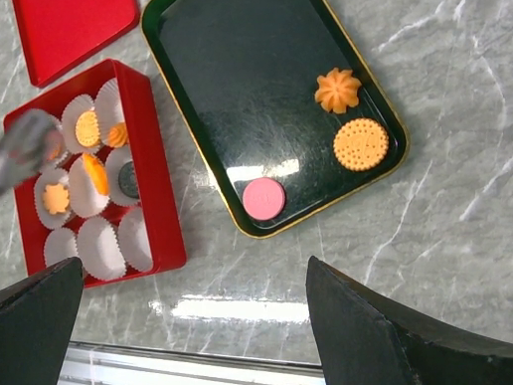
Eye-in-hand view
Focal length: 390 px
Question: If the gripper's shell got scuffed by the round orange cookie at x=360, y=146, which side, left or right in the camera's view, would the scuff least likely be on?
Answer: left

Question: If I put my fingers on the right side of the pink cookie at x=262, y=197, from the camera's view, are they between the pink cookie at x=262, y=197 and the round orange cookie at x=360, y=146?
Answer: yes

